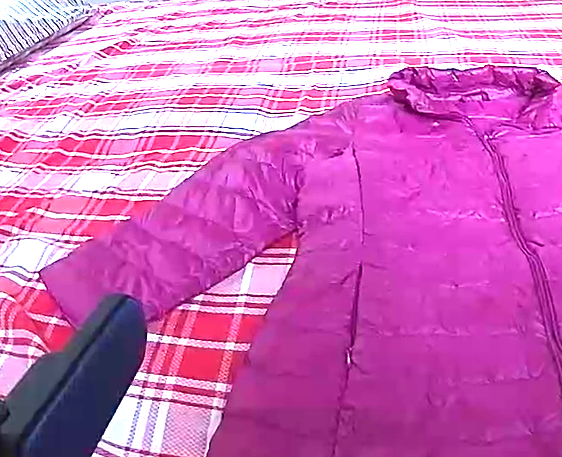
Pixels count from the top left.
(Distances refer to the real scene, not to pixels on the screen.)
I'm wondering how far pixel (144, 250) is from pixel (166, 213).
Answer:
5.8 cm.
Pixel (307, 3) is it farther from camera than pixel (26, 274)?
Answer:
Yep.
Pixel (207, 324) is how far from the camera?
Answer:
41.3 cm.
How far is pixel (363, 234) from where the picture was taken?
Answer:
45.0 cm.
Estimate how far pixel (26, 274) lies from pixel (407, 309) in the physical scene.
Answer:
35.4 cm.
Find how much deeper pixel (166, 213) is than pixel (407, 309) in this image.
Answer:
14.1 cm.
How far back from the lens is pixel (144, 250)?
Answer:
47.6 cm.
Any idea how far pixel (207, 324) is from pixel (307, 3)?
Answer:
113.3 cm.
